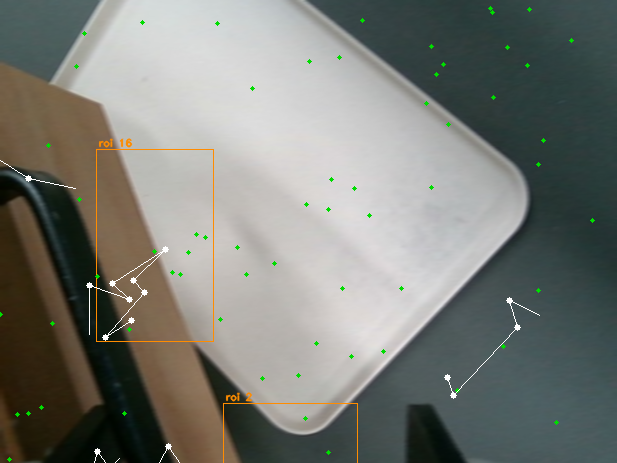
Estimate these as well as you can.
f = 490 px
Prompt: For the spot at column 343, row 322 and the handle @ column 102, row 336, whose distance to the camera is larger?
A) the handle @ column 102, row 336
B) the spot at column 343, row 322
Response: B

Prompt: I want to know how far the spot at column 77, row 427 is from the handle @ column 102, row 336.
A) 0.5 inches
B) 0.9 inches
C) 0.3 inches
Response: B

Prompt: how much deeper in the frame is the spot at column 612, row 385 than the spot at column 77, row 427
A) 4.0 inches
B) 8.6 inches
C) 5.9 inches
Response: B

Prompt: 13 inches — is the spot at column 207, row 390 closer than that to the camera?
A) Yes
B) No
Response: A

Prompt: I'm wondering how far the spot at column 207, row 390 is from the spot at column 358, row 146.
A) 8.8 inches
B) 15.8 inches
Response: A

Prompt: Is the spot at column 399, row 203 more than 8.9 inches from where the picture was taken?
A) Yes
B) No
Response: A

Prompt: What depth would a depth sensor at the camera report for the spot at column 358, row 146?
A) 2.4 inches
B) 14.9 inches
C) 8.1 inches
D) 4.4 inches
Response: B

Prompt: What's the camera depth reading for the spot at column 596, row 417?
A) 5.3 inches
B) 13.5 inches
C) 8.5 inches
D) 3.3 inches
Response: B

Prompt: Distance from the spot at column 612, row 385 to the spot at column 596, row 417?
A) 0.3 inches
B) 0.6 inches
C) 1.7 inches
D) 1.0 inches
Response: D

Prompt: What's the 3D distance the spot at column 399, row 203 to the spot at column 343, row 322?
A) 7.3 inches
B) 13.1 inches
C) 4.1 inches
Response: C

